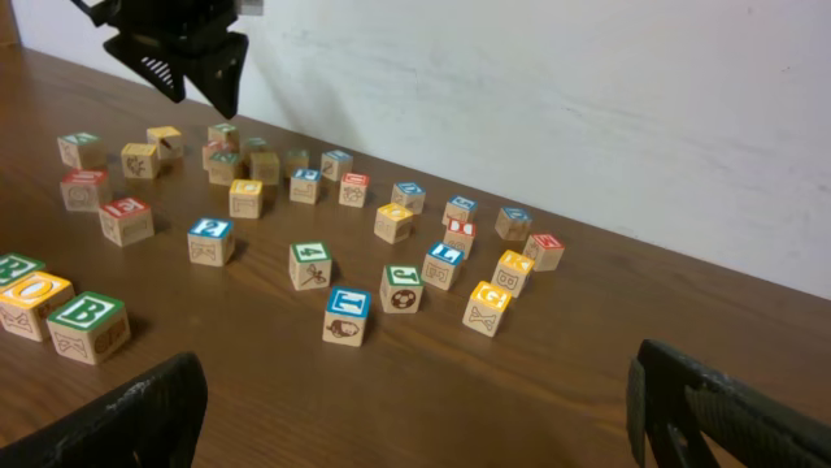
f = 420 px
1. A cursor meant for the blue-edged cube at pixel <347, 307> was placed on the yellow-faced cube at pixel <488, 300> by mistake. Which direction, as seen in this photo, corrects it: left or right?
left
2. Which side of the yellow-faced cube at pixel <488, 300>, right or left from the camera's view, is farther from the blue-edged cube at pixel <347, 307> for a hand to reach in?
right
